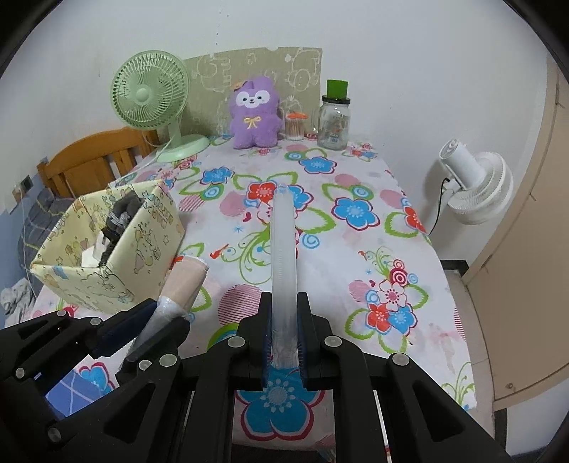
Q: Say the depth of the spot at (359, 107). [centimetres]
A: 55.0 centimetres, roughly.
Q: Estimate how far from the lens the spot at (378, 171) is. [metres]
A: Depth: 0.449 metres.
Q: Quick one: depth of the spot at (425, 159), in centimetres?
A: I'd say 63.5 centimetres.
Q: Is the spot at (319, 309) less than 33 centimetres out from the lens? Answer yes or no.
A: yes
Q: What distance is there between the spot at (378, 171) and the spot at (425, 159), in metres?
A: About 0.384 metres.
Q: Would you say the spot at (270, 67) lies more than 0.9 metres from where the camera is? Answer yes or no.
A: no
